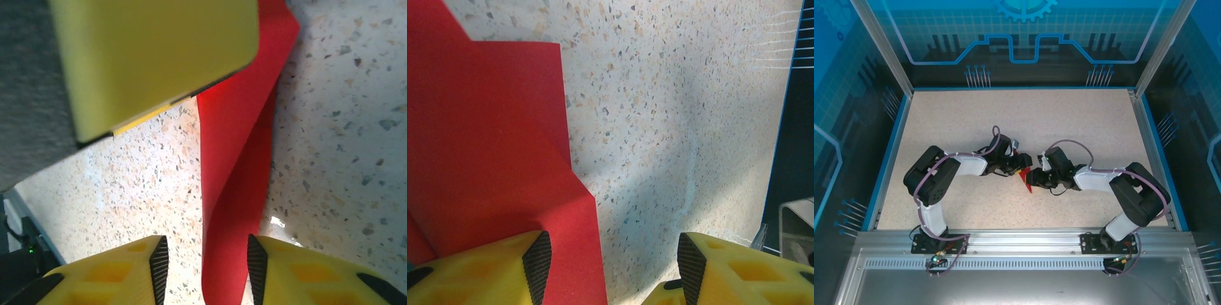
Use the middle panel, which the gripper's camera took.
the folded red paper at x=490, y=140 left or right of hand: left
